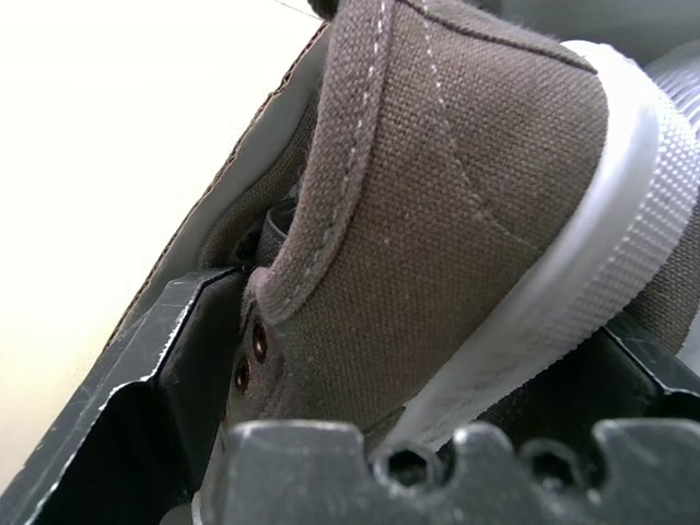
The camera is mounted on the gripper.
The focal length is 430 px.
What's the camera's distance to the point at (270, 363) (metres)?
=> I'd estimate 0.076 m.
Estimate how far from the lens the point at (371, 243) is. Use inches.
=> About 2.4 in from the camera.
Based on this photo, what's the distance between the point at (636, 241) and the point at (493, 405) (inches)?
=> I'd say 1.4 in.
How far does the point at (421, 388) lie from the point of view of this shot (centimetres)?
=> 7.1 cm or so.
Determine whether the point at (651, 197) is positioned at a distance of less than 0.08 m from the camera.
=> Yes.
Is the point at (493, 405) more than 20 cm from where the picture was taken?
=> No.
